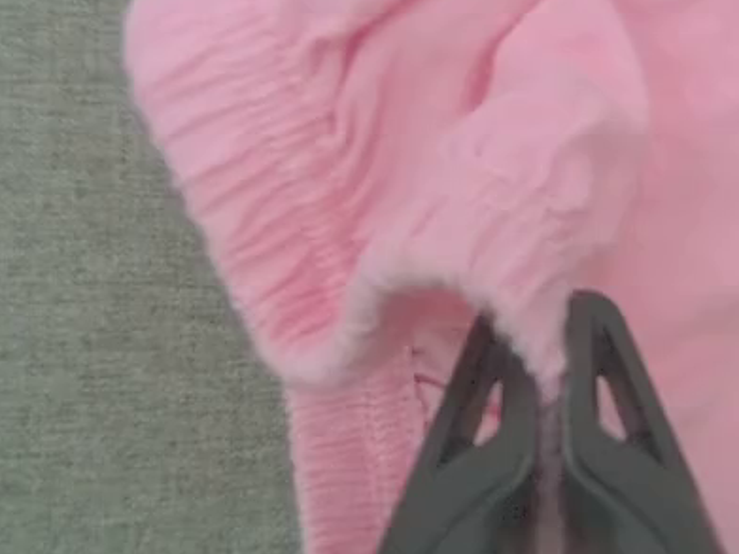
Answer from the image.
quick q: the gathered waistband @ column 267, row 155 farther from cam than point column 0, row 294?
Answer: no
